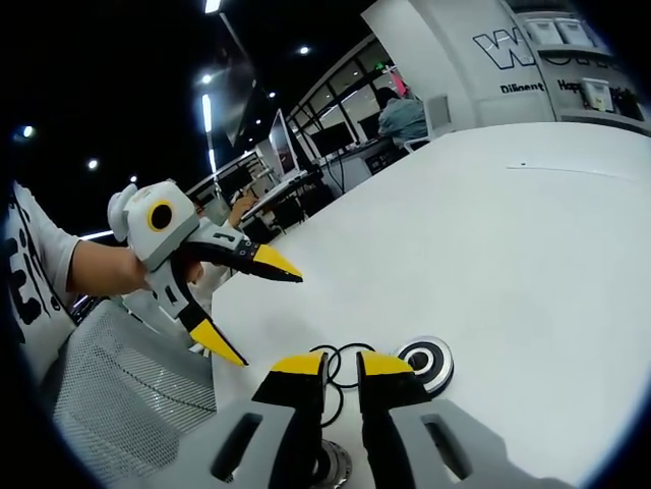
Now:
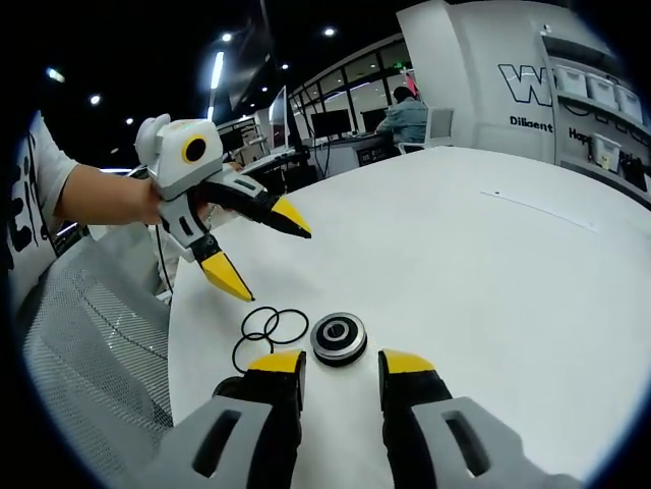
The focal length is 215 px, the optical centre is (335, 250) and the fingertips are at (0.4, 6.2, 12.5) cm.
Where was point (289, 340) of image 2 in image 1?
[351, 384]
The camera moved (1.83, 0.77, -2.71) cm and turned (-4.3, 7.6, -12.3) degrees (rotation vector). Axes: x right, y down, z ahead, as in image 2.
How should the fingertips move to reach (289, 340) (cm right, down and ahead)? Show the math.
Same point in image 1: (351, 384)
Lens distortion: too large to triangulate
Estimated depth ≈ 17.1 cm
Right of the camera ≈ -4.0 cm
Down from the camera ≈ 7.8 cm
Offset = (right, down, depth) - fingertips = (-4.0, 7.8, 17.1) - (0.4, 6.2, 12.5) = (-4.4, 1.6, 4.6) cm
Between the fingers? no
